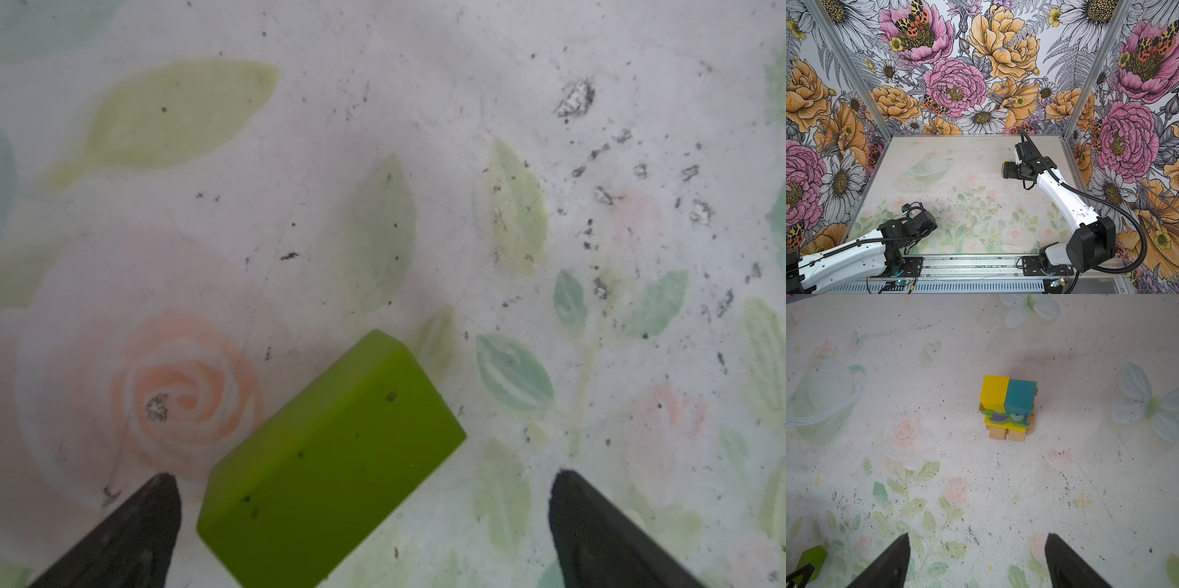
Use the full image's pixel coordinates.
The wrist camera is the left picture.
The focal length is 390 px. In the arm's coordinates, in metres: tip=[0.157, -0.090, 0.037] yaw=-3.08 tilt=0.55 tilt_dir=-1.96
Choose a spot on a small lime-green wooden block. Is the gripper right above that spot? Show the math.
Small lime-green wooden block: at (330, 477)
Going straight down, the gripper lands at: (364, 500)
Gap right in the image ~ -0.008 m
Gap up in the image ~ 0.006 m
Image right, in the arm's axes = (cos(yaw), sin(yaw)) = (cos(-3.08), sin(-3.08)) = (-0.998, -0.062)
Image up, in the arm's axes = (-sin(yaw), cos(yaw)) = (0.062, -0.998)
Move = gap right * image right + gap up * image up = -0.008 * (-0.998, -0.062) + 0.006 * (0.062, -0.998) = (0.008, -0.005) m
Goal = tip + move = (0.157, -0.090) + (0.008, -0.005) = (0.165, -0.095) m
Distance to move = sqrt(0.008**2 + (-0.005)**2) = 0.009 m
Lined up (within 0.02 m)? 0.009 < 0.02, so yes
